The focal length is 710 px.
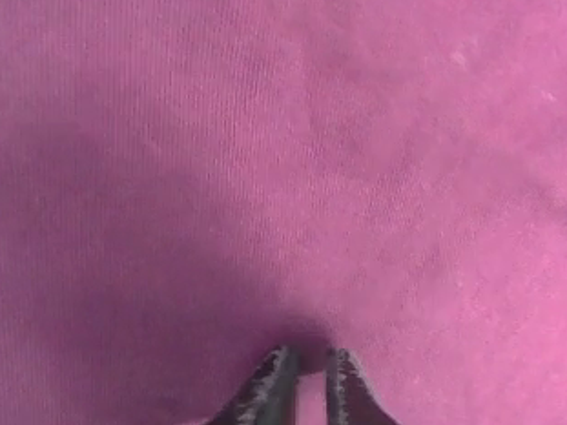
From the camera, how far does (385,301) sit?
5.93 inches

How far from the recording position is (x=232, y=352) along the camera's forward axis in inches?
5.68

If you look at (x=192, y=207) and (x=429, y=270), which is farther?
(x=429, y=270)

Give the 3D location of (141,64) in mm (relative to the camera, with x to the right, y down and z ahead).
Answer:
(-22, -23, 115)

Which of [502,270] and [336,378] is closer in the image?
[336,378]

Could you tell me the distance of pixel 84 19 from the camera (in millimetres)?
109

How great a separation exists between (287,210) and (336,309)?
0.027 meters

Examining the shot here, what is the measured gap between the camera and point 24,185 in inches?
4.57

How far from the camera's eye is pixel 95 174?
11.9 cm

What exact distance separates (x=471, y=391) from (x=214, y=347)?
0.225 feet

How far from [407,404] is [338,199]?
0.059 m

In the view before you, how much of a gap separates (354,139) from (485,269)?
48mm

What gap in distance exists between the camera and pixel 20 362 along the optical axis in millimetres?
129

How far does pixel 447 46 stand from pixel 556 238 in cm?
5.7

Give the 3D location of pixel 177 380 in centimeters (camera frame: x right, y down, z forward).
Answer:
(-2.1, 3.3, 14.3)

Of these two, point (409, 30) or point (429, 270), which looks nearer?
point (409, 30)

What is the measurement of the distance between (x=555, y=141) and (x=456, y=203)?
0.026 metres

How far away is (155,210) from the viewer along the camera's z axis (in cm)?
12.6

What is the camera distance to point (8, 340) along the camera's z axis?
127mm

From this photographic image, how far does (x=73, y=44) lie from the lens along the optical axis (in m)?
0.110

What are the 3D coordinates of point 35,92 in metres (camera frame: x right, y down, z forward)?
(-0.037, -0.018, 0.111)
